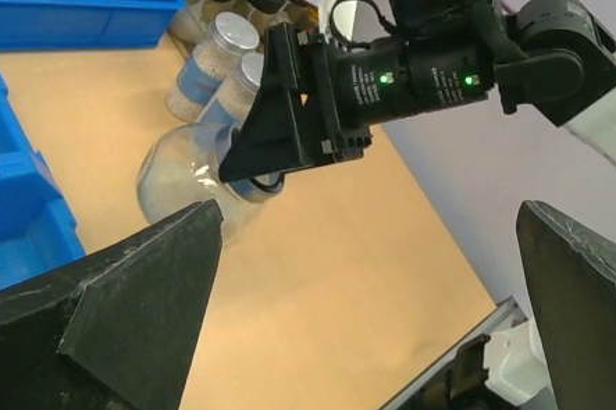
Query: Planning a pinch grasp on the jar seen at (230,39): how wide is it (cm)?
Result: 5.0 centimeters
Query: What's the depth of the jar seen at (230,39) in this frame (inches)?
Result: 23.8 inches
